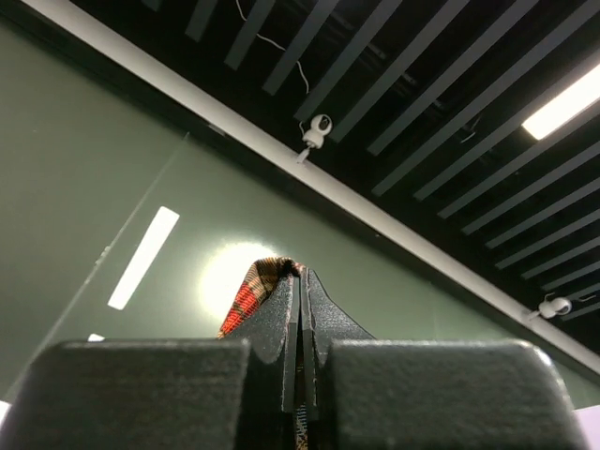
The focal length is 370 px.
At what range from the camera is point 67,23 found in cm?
109.7

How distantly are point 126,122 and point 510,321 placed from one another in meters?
2.074

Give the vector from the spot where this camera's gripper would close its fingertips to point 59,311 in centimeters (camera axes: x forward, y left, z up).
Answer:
(61.4, 51.1, -15.4)

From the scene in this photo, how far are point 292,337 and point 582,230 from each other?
224.8cm

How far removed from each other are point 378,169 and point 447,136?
0.346 meters

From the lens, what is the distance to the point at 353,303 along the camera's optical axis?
137.7 cm

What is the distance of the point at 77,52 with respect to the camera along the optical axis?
1.114 meters

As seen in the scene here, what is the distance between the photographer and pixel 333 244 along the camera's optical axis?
146.9 cm

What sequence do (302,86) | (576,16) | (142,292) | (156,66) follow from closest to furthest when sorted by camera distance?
(142,292), (576,16), (156,66), (302,86)

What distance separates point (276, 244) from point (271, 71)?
0.666 m

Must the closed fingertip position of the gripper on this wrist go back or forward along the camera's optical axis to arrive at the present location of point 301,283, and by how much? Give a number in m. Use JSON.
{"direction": "back", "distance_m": 0.024}

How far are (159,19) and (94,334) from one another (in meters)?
1.086

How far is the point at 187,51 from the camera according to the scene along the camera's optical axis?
1.315 m

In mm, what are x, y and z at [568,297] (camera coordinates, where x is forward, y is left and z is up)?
(2084, -1521, -394)

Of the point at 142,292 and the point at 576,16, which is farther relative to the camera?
the point at 576,16

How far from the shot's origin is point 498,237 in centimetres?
186.5

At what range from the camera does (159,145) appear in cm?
116.6

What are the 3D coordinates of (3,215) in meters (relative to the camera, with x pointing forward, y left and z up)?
(0.793, 0.657, 0.030)

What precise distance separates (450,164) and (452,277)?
576 millimetres

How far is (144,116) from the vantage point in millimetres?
1188

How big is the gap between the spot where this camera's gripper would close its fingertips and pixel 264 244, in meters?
1.097

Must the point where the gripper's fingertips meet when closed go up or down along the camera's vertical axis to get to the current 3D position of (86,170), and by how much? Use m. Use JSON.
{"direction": "up", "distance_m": 0.176}

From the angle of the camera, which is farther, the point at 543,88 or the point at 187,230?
the point at 543,88

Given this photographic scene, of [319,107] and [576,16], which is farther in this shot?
[319,107]

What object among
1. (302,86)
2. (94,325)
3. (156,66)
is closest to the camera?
(94,325)

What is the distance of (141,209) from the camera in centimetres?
100.7

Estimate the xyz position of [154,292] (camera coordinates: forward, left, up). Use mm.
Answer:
(910, 372, -157)
